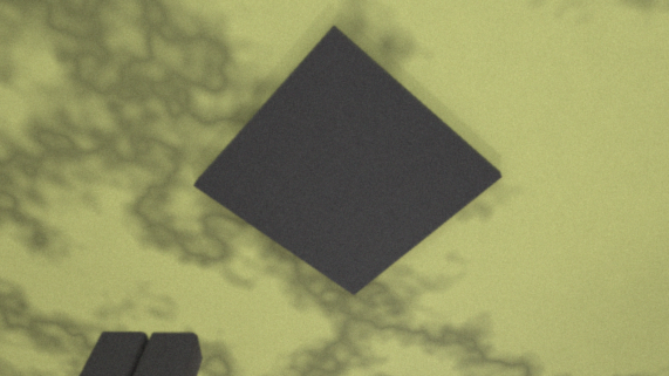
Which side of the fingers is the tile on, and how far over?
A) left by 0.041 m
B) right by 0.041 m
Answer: B
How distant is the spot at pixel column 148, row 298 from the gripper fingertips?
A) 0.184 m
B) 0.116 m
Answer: B
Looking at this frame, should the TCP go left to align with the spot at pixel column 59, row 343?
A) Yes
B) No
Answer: A
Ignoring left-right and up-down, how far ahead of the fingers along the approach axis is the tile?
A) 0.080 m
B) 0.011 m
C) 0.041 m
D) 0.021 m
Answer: A
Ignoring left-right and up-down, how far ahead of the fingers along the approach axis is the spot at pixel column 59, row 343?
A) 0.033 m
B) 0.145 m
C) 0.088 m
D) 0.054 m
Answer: C
